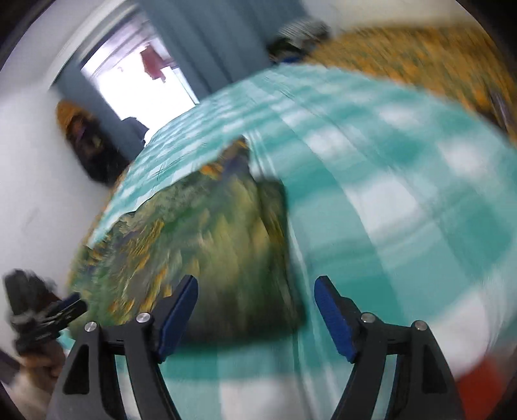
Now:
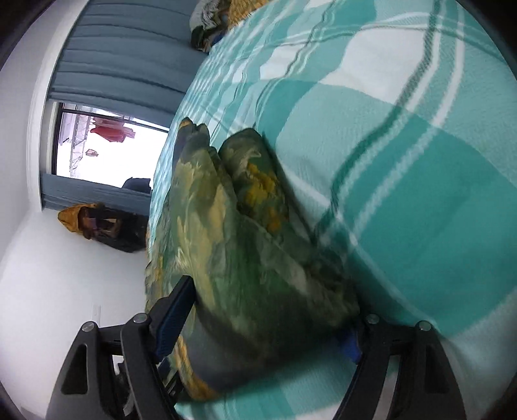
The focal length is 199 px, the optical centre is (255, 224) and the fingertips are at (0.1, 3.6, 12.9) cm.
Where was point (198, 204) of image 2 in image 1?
[248, 225]
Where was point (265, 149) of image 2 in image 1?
[282, 204]
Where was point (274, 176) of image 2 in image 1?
[282, 229]
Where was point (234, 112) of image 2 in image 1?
[270, 151]
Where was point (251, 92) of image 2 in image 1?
[294, 150]
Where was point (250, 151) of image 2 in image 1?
[275, 201]
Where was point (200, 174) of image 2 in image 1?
[250, 202]
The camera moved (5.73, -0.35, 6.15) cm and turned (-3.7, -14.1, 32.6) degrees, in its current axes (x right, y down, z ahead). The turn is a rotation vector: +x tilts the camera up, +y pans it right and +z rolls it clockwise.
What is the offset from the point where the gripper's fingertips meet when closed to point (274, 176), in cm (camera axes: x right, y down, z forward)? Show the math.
Same point in image 1: (282, 229)
Lens distortion: small
Without the rotation = (282, 229) rotated by (3.7, 14.1, -32.6) degrees = (327, 186)
Shift in x = 327 − 274 = 53 px
Pixels from centre = 327 − 255 = 72 px
Depth = (focal length × move right − pixels from centre × move ahead) / shift = (199 × 5.73 − 72 × 6.15) / 53 = (1140.27 − 442.8) / 53 = 697.47 / 53 = 13.2 cm
Right of the camera = (x − centre x) × depth / focal length = (274 − 255) × 13.2 / 199 = 1.3 cm
Down from the camera = (y − centre y) × depth / focal length = (176 − 224) × 13.2 / 199 = -3.2 cm
From the fingertips = (right, down, depth) − fingertips = (1.3, -3.2, 13.2) − (0.1, 3.6, 12.9) = (1.2, -6.8, 0.3) cm
Between the fingers? no
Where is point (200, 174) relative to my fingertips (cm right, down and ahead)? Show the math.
Same point in image 1: (250, 202)
Lens distortion: small
Without the rotation = (250, 202) rotated by (3.7, 14.1, -32.6) degrees = (282, 182)
Shift in x = 282 − 200 = 82 px
Pixels from centre = 282 − 255 = 27 px
Depth = (focal length × move right − pixels from centre × move ahead) / shift = (199 × 5.73 − 27 × 6.15) / 82 = (1140.27 − 166.05) / 82 = 974.22 / 82 = 11.9 cm
Right of the camera ≈ -3.4 cm
Down from the camera ≈ -3.1 cm
From the fingertips = (right, down, depth) − fingertips = (-3.4, -3.1, 11.9) − (0.1, 3.6, 12.9) = (-3.5, -6.7, -1.0) cm
Between the fingers? no
